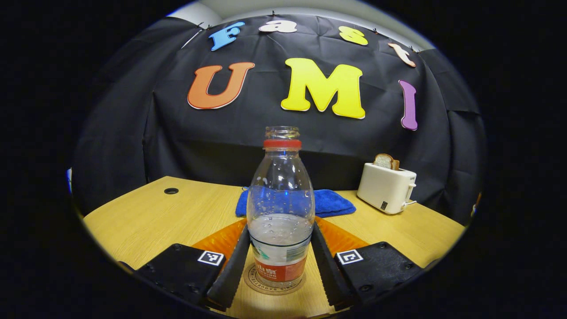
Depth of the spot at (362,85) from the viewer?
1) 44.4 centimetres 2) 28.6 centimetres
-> 1)
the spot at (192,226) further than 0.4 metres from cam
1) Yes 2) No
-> 2)
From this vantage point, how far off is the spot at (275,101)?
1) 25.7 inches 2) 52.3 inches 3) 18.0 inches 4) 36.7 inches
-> 3)
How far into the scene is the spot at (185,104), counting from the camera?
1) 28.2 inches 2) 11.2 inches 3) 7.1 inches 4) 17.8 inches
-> 4)
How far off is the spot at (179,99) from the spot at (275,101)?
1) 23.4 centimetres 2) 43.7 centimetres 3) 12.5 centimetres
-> 2)
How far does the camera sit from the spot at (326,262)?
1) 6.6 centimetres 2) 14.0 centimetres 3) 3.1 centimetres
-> 1)
